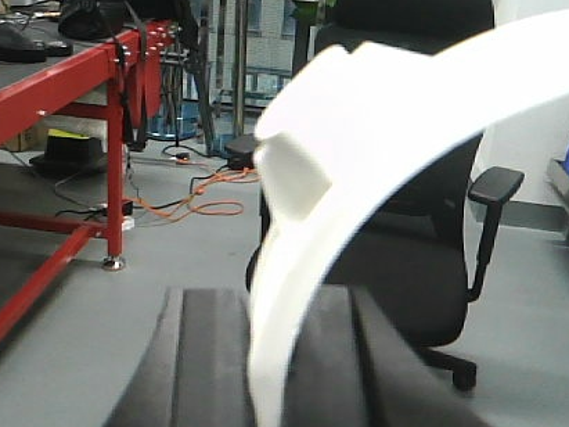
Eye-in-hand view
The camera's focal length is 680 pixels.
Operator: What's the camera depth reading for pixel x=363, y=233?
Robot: around 182.2 cm
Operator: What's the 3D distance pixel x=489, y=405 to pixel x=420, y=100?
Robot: around 194.0 cm
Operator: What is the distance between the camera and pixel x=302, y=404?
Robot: around 8.6 cm
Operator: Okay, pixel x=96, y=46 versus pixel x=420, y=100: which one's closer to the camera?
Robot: pixel x=420, y=100
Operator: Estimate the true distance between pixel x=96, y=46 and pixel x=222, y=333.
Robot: around 203.6 cm
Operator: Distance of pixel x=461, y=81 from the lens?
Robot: around 8.2 cm
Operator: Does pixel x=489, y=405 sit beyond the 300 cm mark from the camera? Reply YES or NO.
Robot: NO
